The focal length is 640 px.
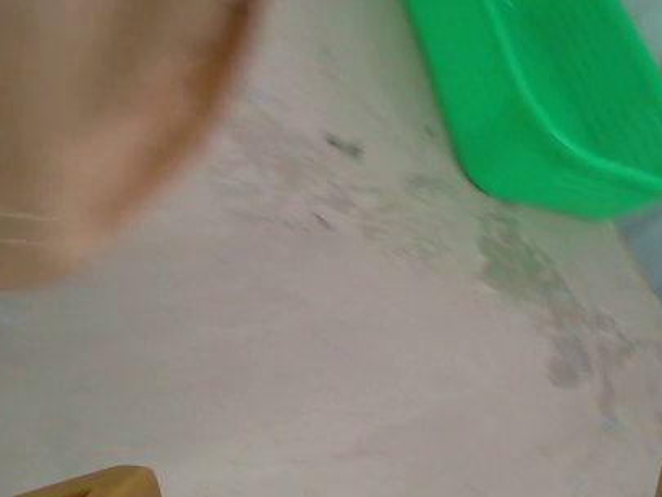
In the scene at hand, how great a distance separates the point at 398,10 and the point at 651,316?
0.37 m

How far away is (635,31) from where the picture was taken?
624mm

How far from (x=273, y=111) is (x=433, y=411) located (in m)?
0.21

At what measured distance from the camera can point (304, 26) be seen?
48.8cm

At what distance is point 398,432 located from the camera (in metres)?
0.34

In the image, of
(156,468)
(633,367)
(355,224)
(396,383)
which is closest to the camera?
(156,468)

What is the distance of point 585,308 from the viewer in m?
0.50

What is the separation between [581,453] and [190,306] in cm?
27.7

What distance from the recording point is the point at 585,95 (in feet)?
2.12

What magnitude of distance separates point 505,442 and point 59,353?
0.25 meters

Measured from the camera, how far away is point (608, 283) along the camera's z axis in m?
0.55

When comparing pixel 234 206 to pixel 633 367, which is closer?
pixel 234 206

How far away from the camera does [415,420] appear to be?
352 millimetres

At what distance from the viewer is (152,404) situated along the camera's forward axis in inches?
11.03

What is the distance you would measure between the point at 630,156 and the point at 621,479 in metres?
0.32

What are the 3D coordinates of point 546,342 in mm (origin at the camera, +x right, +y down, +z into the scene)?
(158, 69, 452)

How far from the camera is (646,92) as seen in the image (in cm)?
59.5

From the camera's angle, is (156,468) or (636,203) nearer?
(156,468)

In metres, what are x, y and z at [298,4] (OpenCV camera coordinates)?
(-0.024, -0.189, 0.499)

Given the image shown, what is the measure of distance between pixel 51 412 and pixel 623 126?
56.3 cm

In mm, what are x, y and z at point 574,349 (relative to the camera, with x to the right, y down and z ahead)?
(186, 77, 468)

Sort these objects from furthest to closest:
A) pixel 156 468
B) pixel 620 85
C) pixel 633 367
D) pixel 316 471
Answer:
pixel 620 85 → pixel 633 367 → pixel 316 471 → pixel 156 468

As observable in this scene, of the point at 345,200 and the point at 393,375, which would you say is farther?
the point at 345,200
